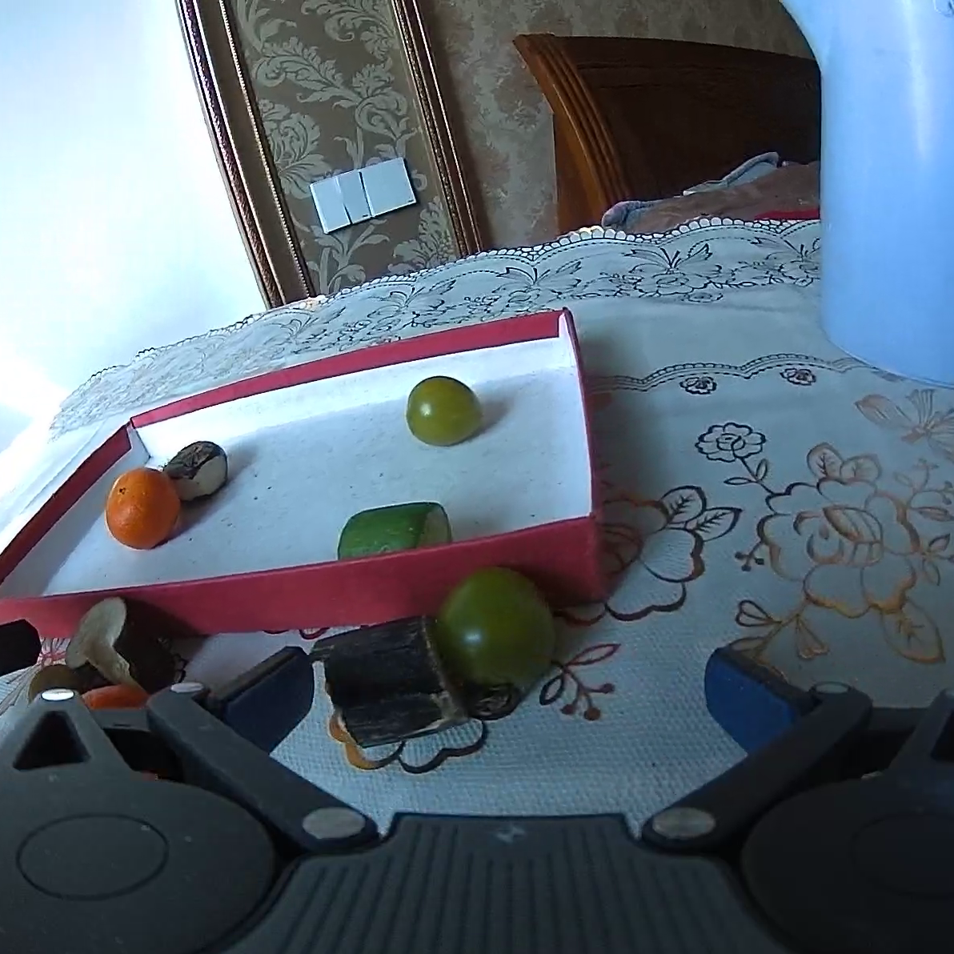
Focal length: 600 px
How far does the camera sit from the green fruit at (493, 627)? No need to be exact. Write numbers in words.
One hundred fifty-three millimetres
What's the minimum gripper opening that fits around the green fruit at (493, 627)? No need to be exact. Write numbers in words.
Thirty-three millimetres
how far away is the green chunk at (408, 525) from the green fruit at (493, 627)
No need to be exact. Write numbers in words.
Fifty millimetres
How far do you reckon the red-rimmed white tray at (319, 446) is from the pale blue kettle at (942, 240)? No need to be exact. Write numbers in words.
Three hundred forty-six millimetres
